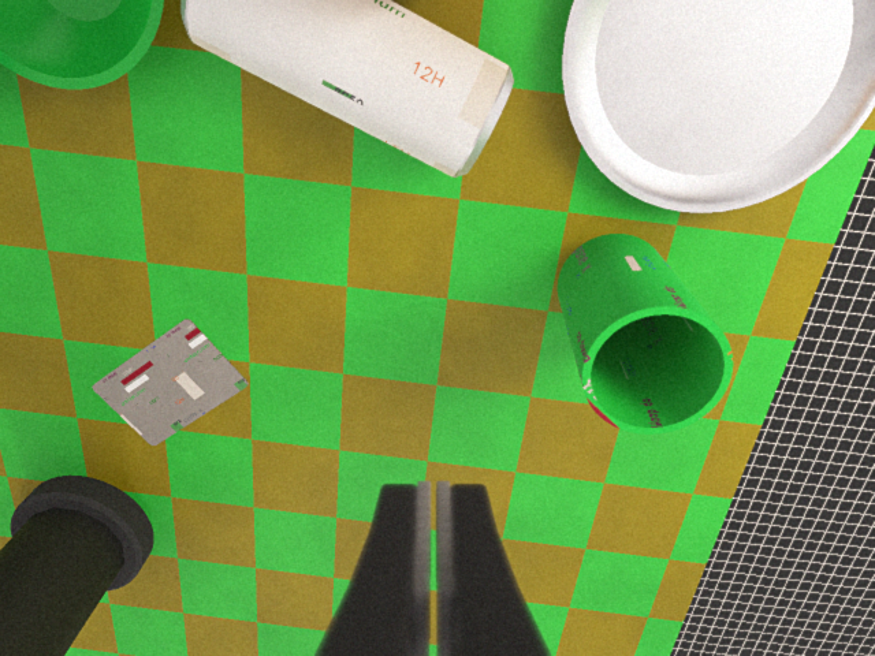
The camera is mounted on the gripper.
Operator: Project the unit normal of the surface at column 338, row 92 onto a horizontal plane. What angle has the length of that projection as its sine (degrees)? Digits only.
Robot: 30
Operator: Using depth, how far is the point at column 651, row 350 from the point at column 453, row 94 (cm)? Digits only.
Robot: 15.9
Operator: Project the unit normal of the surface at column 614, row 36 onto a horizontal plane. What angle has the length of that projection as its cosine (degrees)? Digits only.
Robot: 90
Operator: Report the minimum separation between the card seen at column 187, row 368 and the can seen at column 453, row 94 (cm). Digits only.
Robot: 15.1
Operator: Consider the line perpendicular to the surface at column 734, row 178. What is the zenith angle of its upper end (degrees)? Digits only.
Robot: 25
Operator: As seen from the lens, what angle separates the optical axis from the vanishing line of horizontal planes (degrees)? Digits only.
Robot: 64
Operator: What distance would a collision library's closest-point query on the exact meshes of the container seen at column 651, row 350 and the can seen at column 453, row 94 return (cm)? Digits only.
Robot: 7.4
